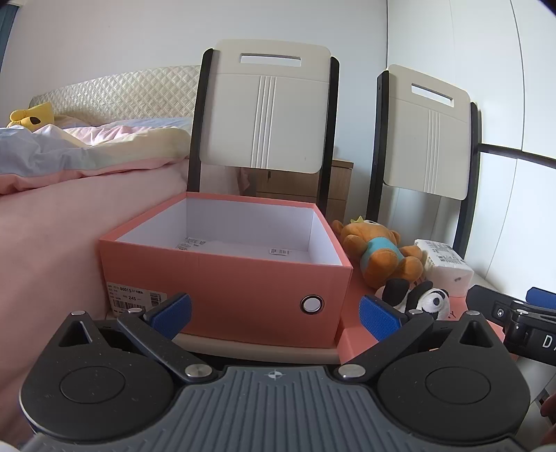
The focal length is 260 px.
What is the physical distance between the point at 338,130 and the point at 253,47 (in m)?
0.959

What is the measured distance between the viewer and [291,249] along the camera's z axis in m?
0.591

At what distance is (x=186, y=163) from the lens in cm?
64.3

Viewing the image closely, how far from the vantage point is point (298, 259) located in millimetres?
545

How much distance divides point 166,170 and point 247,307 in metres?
0.420

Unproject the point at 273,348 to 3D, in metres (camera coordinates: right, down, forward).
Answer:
(-0.002, 0.139, 0.293)

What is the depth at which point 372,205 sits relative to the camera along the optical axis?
1.992 feet

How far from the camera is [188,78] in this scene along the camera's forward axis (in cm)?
118.9

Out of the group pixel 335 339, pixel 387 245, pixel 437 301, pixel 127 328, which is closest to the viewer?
pixel 127 328

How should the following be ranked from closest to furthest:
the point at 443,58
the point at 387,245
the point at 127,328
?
the point at 127,328
the point at 387,245
the point at 443,58

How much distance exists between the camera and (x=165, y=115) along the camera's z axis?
1234 mm

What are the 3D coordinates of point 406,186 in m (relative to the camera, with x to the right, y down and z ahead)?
(0.335, -0.118, 0.596)

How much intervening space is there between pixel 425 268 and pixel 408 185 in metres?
0.274

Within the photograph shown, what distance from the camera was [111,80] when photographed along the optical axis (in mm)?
1172

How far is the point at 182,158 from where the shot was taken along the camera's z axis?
2.060 feet

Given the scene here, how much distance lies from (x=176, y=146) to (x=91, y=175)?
24.9 centimetres

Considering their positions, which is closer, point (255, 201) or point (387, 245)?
point (387, 245)

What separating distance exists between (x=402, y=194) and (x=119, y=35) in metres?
1.997

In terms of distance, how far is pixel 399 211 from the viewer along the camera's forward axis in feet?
3.748

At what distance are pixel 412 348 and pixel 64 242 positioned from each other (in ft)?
1.053

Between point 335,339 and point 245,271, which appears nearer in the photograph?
point 245,271

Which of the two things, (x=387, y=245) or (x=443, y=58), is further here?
(x=443, y=58)

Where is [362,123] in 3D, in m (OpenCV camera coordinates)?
(0.511, -0.637, 1.360)
